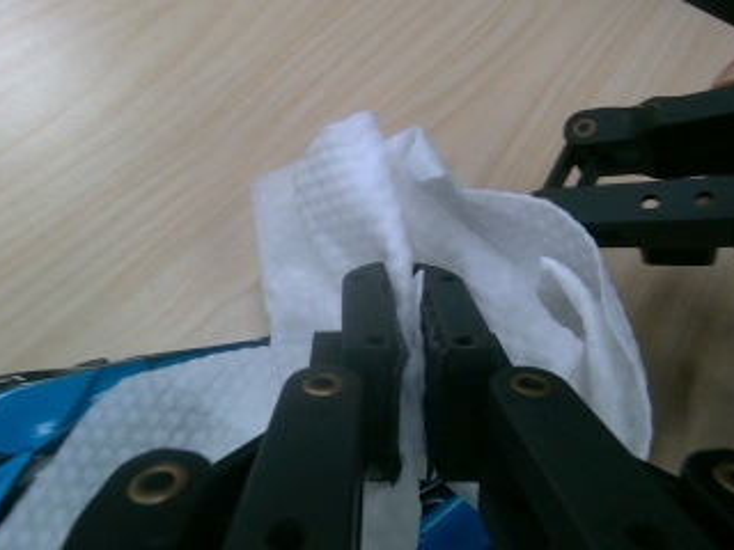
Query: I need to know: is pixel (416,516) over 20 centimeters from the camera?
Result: No
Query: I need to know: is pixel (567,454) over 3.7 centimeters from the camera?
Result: Yes
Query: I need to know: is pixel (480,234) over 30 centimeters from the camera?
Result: No
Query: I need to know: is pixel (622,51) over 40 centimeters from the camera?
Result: No
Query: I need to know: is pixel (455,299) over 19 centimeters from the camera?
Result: No
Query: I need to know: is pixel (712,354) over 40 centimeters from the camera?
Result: No
